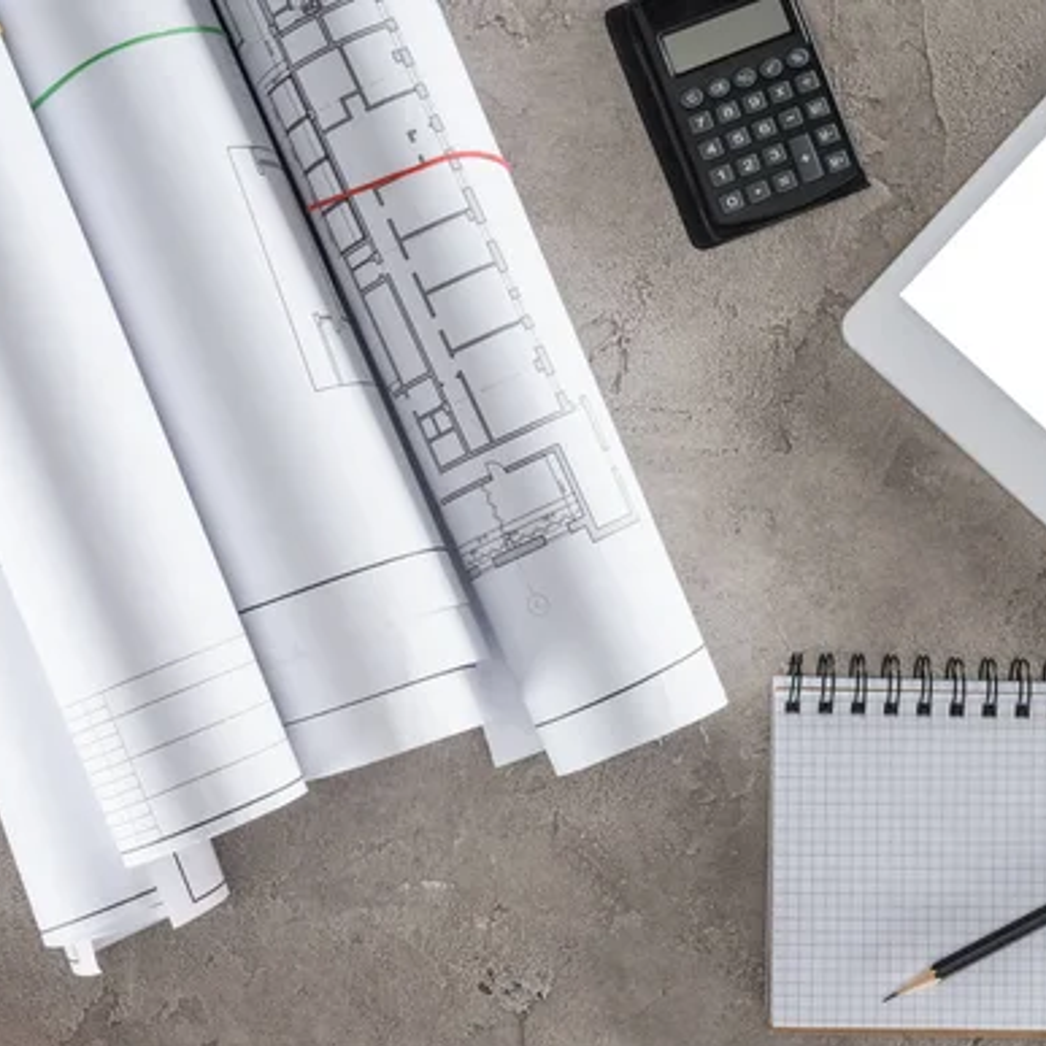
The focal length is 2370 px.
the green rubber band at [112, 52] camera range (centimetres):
82
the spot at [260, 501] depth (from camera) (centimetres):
83
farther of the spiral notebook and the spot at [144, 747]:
spiral notebook
